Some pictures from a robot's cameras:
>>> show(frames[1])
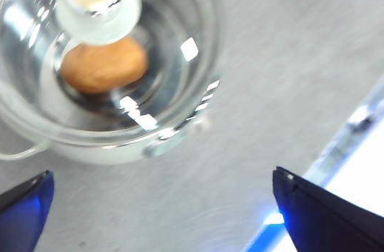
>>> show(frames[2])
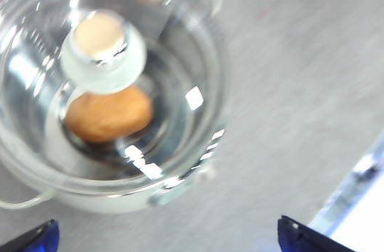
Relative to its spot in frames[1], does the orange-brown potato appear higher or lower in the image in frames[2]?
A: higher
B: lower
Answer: B
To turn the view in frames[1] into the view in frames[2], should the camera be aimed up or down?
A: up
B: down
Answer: A
